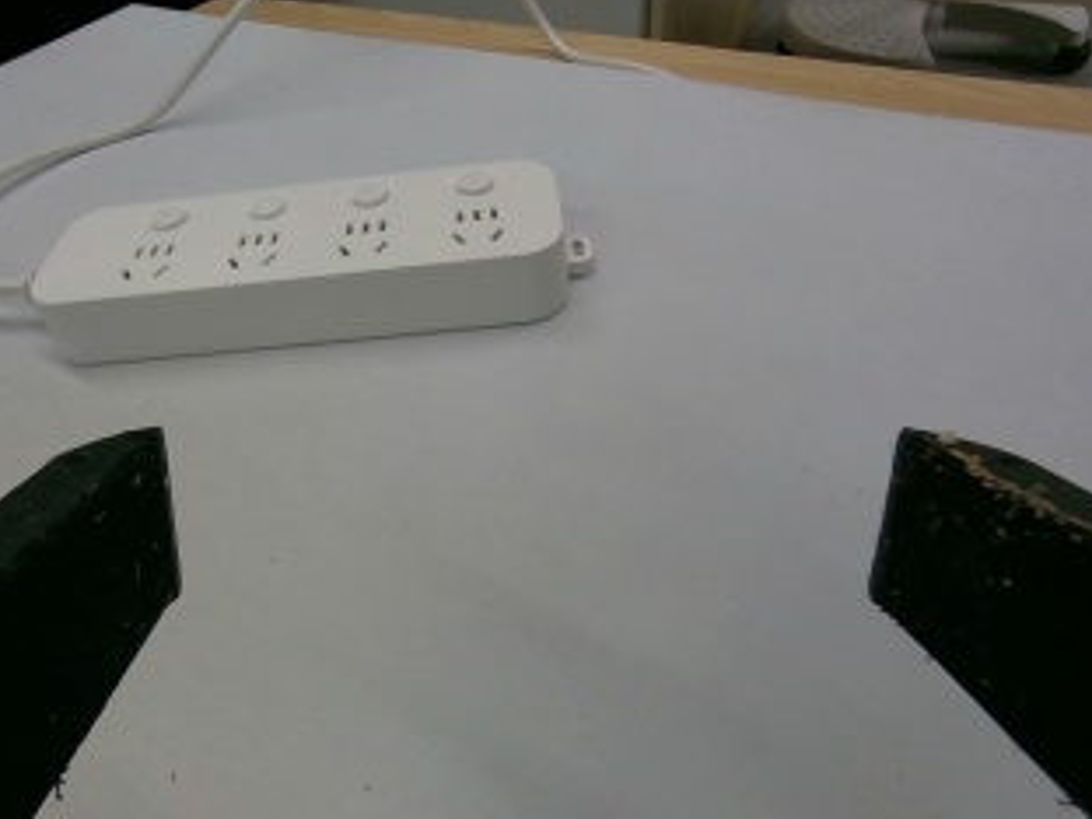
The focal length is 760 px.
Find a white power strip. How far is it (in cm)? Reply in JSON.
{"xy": [302, 257], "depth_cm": 27.9}
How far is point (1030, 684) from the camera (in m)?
0.072
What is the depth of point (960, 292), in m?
0.264
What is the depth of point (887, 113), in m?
0.361
